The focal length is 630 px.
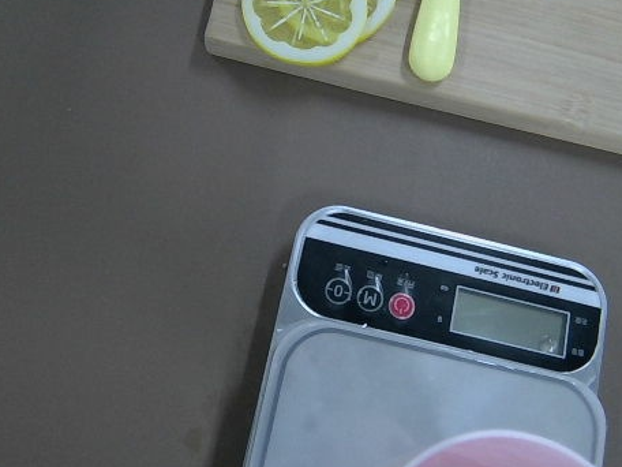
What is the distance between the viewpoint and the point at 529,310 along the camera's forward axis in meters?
0.285

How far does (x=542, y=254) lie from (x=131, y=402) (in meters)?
0.207

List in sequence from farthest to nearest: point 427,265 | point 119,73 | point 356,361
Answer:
point 119,73 > point 427,265 > point 356,361

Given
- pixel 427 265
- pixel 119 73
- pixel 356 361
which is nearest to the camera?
pixel 356 361

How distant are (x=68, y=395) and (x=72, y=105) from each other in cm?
13.4

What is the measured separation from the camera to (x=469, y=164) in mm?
319

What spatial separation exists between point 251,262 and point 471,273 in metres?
0.101

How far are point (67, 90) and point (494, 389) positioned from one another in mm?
237

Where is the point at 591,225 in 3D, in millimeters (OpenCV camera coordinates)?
(141, -4, 319)

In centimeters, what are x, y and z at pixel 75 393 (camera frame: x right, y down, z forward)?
(-10.3, 7.0, 27.7)

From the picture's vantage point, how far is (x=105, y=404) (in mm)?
278

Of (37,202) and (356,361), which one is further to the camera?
(37,202)

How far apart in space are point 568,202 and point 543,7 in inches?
3.94

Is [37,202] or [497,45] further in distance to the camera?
[497,45]

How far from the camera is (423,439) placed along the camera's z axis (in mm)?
253

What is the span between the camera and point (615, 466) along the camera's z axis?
0.296 meters

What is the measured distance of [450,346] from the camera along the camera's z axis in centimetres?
27.5

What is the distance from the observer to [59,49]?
12.10 inches

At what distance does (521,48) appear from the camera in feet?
1.045

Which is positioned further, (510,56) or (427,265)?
(510,56)

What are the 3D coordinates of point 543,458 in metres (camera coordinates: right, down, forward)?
(0.072, 0.069, 0.195)

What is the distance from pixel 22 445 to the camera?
271mm

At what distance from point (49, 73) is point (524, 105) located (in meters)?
0.230
